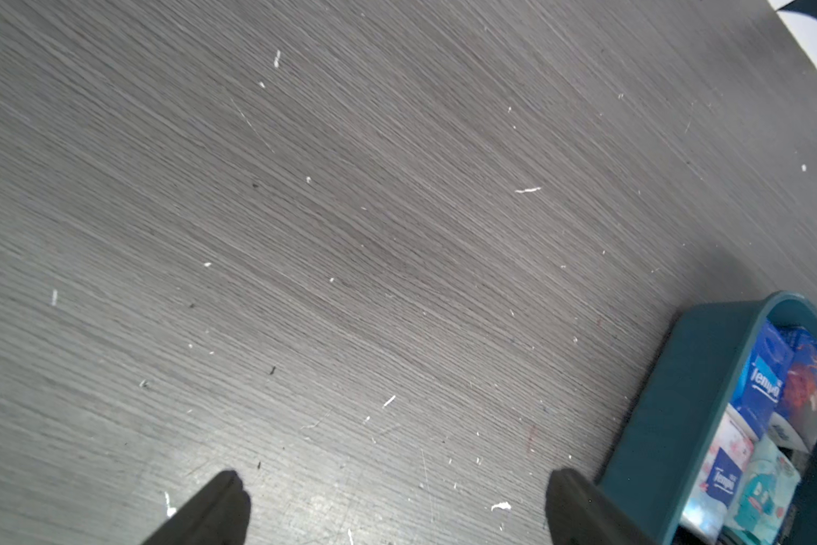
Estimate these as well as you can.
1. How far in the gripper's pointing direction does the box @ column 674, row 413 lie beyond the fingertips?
That'd be 0.128m.
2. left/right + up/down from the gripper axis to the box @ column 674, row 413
It's 0.203m right and 0.102m down.
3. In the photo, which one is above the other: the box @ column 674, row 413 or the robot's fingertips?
The box @ column 674, row 413 appears above the robot's fingertips in the photo.
